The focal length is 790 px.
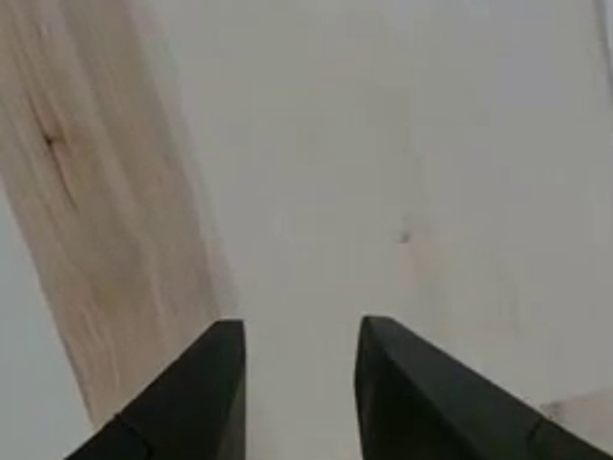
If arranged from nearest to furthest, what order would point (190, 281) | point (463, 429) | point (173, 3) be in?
point (463, 429), point (173, 3), point (190, 281)

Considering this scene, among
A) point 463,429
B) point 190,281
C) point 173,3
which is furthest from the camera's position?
point 190,281

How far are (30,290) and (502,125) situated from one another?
113mm

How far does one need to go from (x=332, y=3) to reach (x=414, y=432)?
0.347 feet

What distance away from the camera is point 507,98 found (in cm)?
17.5

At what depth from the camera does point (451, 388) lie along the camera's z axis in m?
0.084

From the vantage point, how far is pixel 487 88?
0.571ft

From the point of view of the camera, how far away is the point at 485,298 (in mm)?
191

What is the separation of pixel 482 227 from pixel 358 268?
2.9 centimetres

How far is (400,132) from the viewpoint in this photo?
0.575 ft

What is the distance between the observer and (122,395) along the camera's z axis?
0.627ft

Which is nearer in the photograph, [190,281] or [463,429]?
[463,429]

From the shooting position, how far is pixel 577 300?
19.3 centimetres

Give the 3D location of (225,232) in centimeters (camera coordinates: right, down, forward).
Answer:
(-1.9, 0.1, 18.0)

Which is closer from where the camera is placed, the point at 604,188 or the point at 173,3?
the point at 173,3

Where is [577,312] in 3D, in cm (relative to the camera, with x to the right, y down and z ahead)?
(6.3, 1.9, 19.4)

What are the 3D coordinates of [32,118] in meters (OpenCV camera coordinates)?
(-0.059, -0.024, 0.167)

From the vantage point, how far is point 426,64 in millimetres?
171

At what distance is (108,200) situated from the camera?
0.174 meters

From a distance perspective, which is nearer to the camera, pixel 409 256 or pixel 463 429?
pixel 463 429

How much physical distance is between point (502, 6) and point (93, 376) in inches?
4.91
